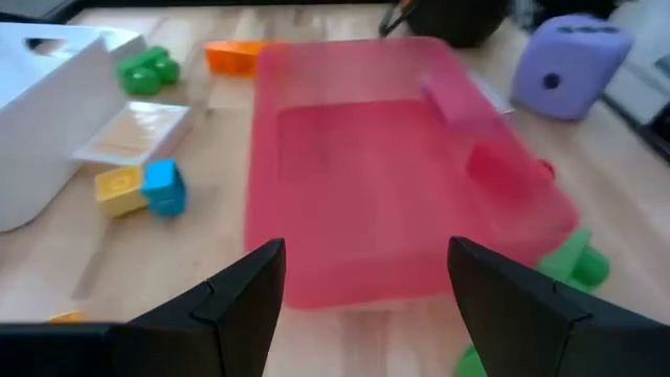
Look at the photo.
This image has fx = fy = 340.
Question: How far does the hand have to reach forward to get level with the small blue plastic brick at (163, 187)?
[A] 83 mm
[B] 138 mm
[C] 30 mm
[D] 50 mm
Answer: [B] 138 mm

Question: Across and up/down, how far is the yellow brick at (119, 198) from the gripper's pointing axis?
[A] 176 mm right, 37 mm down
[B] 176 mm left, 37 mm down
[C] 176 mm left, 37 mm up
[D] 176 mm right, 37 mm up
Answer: [B] 176 mm left, 37 mm down

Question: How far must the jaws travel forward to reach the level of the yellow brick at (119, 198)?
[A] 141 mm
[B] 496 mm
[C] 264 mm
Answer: [A] 141 mm

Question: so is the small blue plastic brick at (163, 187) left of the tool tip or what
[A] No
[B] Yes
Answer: [B] Yes

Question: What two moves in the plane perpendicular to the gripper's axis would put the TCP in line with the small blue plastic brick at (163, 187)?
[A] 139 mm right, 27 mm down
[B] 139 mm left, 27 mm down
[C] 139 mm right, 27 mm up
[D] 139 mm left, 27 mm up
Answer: [B] 139 mm left, 27 mm down

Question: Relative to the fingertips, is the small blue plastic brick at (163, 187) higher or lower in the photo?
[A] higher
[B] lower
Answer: [A] higher

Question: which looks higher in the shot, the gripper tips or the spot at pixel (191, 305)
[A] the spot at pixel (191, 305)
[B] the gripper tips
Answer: [B] the gripper tips

